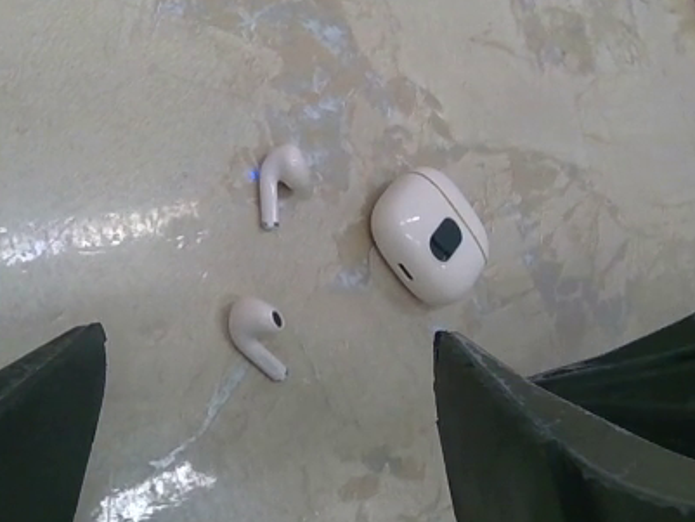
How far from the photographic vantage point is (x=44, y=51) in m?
0.202

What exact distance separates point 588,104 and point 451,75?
0.380 feet

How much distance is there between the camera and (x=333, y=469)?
243 millimetres

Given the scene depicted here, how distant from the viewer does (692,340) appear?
20.6cm

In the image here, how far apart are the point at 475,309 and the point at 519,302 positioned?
0.031 metres

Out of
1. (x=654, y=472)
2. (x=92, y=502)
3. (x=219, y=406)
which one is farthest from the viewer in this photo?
(x=219, y=406)

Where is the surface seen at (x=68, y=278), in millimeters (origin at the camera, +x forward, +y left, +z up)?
(196, 83, -5)

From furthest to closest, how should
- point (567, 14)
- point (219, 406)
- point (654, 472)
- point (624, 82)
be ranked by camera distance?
1. point (624, 82)
2. point (567, 14)
3. point (219, 406)
4. point (654, 472)

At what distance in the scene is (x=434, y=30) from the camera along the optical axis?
12.71 inches

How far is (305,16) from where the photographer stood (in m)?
0.273

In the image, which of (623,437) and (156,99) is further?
(156,99)

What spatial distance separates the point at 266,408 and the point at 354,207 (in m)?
0.088

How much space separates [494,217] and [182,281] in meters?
0.166

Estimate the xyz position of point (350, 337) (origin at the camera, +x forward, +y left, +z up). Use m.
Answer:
(0.258, -0.001, -0.029)

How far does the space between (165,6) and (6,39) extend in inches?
2.31

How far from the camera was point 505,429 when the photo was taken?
10.0 cm

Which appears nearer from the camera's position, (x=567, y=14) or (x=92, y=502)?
(x=92, y=502)

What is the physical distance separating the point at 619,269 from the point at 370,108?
0.187 meters

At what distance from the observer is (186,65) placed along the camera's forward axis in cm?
23.4

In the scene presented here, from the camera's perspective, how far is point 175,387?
0.211 metres

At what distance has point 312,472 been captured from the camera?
9.36 inches

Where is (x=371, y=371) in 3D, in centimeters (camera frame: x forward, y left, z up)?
(26.2, -0.9, -4.2)

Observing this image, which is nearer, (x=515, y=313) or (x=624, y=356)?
(x=624, y=356)
